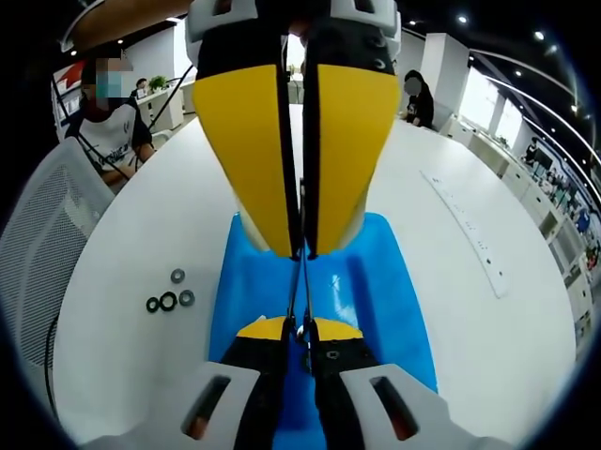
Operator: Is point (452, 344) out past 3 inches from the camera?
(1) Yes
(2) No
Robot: 1
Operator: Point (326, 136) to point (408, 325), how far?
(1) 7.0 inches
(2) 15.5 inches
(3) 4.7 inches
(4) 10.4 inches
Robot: 3
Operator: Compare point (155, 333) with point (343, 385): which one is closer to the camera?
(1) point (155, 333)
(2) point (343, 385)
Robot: 2
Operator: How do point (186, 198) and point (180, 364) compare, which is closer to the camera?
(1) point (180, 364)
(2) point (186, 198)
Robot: 1
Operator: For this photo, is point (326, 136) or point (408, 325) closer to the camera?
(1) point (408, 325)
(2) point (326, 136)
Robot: 2
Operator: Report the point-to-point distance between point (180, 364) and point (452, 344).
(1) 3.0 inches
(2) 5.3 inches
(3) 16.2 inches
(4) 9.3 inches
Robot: 4
